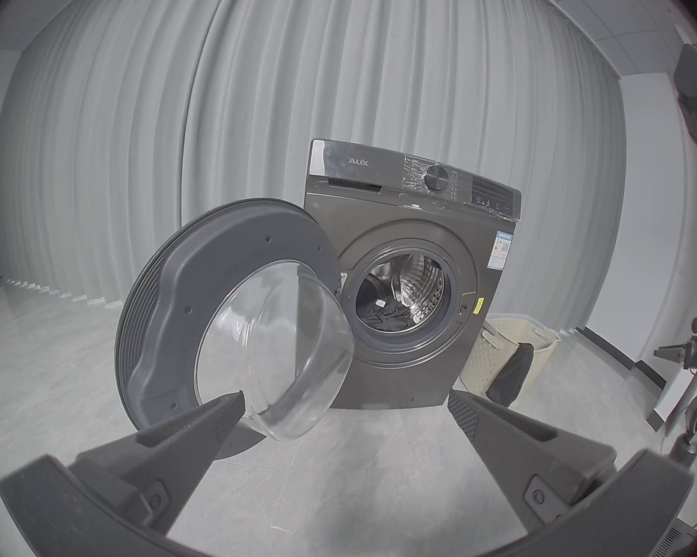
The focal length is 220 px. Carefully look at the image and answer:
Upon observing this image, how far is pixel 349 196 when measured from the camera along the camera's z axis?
0.480 m

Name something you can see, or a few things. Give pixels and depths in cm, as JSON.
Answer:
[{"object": "door", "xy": [166, 300], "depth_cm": 17.1}, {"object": "laundry basket", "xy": [538, 326], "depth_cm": 86.7}, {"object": "washing machine", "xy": [418, 214], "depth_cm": 50.3}]

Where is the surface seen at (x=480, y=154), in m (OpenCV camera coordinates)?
(0.697, -0.659, 0.953)

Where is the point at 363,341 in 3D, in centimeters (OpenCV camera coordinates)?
(4.4, 18.7, 62.5)

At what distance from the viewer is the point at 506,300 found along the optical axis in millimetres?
1290

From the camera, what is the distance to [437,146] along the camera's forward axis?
2.975ft

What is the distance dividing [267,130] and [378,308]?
0.903 meters

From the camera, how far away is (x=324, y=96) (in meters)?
0.797

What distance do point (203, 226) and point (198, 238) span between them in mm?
16

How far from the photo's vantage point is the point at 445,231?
20.96 inches

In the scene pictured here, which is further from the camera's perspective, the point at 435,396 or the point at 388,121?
the point at 388,121

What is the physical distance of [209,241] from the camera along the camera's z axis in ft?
0.639

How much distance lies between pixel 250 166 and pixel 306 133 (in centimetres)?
29.2

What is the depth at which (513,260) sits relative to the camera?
119.4cm

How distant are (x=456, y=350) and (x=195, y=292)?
74.0 cm

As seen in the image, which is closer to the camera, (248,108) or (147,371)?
(147,371)

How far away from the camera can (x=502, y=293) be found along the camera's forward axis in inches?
50.01

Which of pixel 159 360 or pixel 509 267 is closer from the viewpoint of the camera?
pixel 159 360
